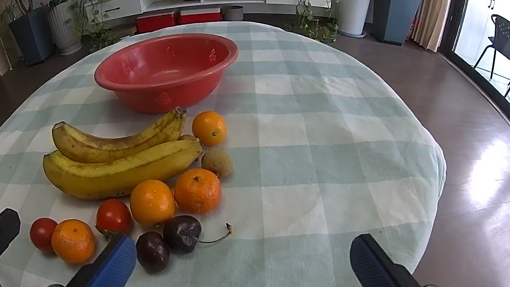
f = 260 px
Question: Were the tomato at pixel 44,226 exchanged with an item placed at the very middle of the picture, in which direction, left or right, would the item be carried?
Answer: Left.

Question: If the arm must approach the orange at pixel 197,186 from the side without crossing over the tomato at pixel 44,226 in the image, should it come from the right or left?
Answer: Right.

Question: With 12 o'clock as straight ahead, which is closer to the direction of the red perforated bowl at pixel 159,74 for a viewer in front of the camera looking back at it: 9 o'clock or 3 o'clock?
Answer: 3 o'clock.

